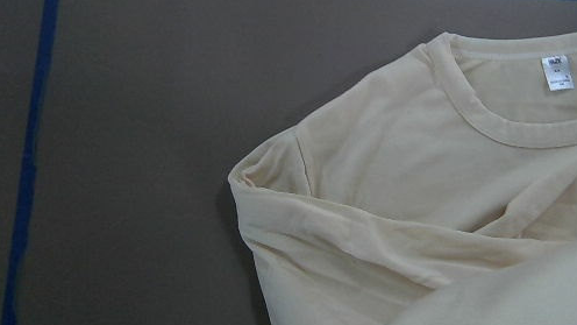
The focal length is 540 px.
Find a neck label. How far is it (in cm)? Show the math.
Pixel: (556, 68)
Edge pixels: (554, 56), (561, 89)
Size in the image = sqrt((561 - 554)^2 + (89 - 56)^2) = 34 px
Actual size ≈ 2.5 cm
Distance from the camera = focal length * actual size / size in the image = 540 * 2.5 / 34 = 39.7 cm
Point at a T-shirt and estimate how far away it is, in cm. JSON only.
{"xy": [463, 213], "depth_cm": 37.6}
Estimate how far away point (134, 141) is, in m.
0.37
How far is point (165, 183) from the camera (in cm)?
36.4
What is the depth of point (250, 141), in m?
0.38
